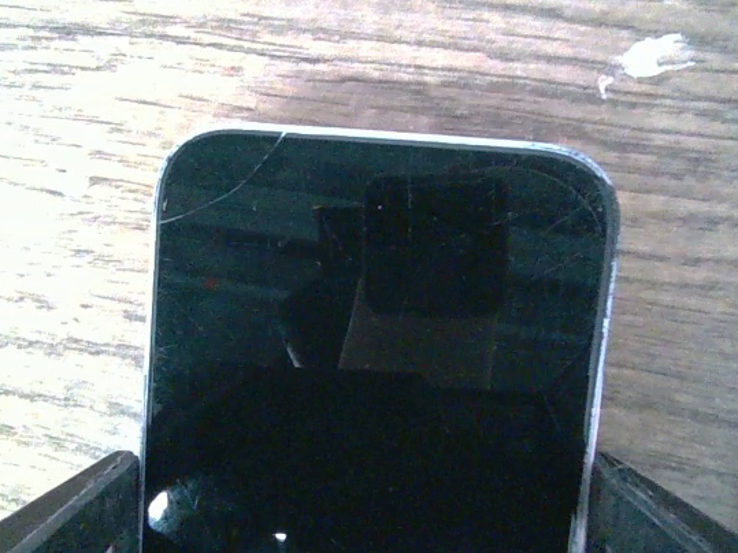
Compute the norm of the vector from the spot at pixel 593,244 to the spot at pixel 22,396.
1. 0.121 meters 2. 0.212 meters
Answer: 1.
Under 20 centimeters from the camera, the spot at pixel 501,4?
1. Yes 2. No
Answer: 1.
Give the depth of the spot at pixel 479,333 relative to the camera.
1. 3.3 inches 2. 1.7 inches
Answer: 1.
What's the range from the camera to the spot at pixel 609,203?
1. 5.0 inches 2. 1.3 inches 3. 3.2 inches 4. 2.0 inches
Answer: 3.
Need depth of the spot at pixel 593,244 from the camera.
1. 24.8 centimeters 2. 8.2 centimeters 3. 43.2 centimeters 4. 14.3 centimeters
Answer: 2.
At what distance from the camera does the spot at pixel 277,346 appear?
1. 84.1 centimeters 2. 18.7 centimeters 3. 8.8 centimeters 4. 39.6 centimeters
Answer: 3.
